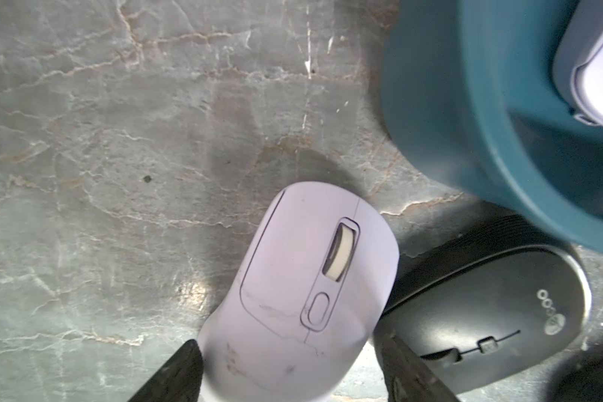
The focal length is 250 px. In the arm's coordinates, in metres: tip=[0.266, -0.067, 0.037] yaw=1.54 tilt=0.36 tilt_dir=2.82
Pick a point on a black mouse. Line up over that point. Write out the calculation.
Black mouse: at (487, 307)
Going straight down, the gripper lands at: (294, 357)
Offset right in the picture ≈ 0.077 m
Offset up in the picture ≈ 0.015 m
Picture right, in the arm's axes = (cos(yaw), sin(yaw)) = (cos(1.54), sin(1.54)) = (0.031, 1.000)
Picture up, in the arm's axes = (-sin(yaw), cos(yaw)) = (-1.000, 0.031)
Move = offset right · picture right + offset up · picture up = 0.077 · (0.031, 1.000) + 0.015 · (-1.000, 0.031) = (-0.013, 0.077) m
Target = tip + move = (0.266, -0.067) + (-0.013, 0.077) = (0.253, 0.010) m
Distance to move = √((-0.013)² + 0.077²) = 0.078 m
Already lined up (within 0.02 m)? 0.078 ≥ 0.02, so no
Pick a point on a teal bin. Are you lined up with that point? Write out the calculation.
Teal bin: at (482, 127)
Going straight down, the gripper lands at: (294, 357)
Offset right in the picture ≈ 0.032 m
Offset up in the picture ≈ 0.071 m
Picture right, in the arm's axes = (cos(yaw), sin(yaw)) = (cos(1.54), sin(1.54)) = (0.031, 1.000)
Picture up, in the arm's axes = (-sin(yaw), cos(yaw)) = (-1.000, 0.031)
Move = offset right · picture right + offset up · picture up = 0.032 · (0.031, 1.000) + 0.071 · (-1.000, 0.031) = (-0.070, 0.034) m
Target = tip + move = (0.266, -0.067) + (-0.070, 0.034) = (0.196, -0.033) m
Distance to move = √((-0.070)² + 0.034²) = 0.078 m
Lined up (within 0.02 m)? 0.078 ≥ 0.02, so no
